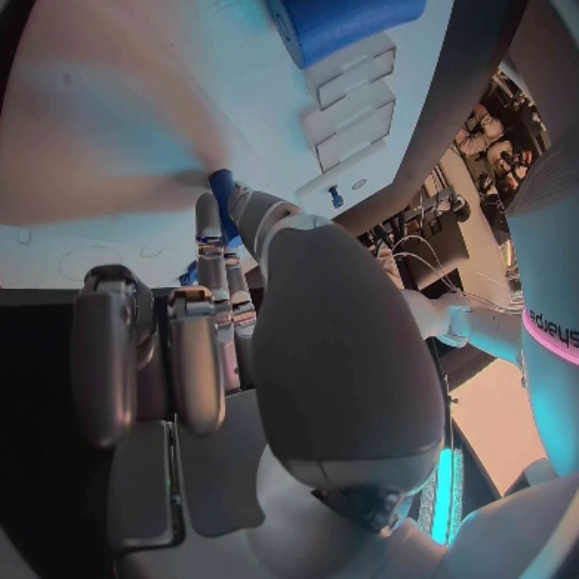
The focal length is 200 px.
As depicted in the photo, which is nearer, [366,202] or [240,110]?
[240,110]

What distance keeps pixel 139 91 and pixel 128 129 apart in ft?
0.063

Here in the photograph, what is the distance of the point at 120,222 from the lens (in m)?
0.110

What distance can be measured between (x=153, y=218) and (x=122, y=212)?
0.027 m

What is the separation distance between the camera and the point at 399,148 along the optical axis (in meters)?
0.207

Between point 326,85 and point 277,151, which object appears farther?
point 277,151

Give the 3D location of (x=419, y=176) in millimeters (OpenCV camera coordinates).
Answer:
(306, -201, 375)

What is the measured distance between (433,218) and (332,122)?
1653 mm

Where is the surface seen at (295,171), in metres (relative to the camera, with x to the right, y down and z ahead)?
(0.006, -0.086, 0.167)

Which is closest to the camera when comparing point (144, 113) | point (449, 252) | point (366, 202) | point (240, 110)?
point (144, 113)

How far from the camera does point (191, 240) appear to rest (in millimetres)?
187

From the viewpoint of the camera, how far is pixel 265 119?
0.103 metres

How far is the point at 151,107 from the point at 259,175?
3.83 inches

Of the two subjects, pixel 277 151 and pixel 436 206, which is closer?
pixel 277 151

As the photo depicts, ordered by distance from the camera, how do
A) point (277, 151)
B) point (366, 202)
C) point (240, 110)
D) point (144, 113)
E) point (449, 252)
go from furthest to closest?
point (449, 252) > point (366, 202) > point (277, 151) > point (240, 110) > point (144, 113)

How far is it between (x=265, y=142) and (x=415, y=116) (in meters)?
0.169

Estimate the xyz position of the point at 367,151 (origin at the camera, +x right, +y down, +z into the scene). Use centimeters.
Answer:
(8.4, -11.3, 17.9)

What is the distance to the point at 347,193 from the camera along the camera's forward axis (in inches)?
9.99

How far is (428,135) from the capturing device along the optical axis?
0.222 metres

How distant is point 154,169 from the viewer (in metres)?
0.093

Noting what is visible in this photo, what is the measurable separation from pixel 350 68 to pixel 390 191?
360 mm

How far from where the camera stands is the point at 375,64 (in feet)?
0.256

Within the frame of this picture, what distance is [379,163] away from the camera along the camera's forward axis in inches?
8.52
